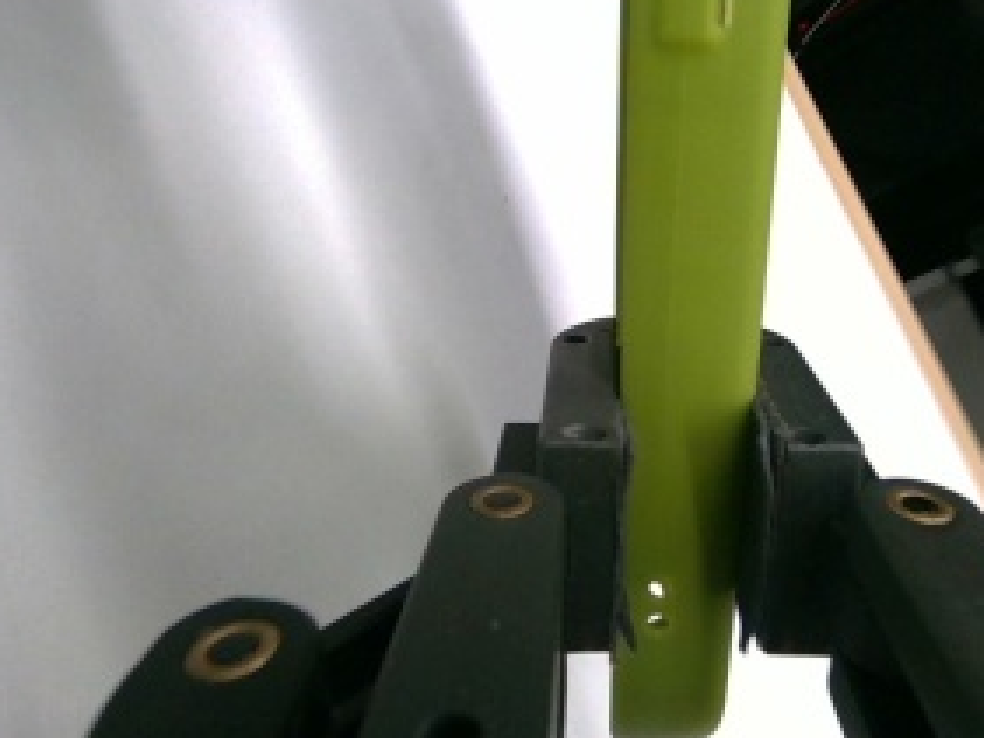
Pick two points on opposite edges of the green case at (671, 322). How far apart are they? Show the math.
True span ≈ 1.5 cm
Endpoints: (616, 321), (756, 324)
Span in the image = sqrt((756 - 616)^2 + (324 - 321)^2) = 140 px
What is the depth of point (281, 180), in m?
0.162
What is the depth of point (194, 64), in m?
0.157
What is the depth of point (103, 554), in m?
0.116
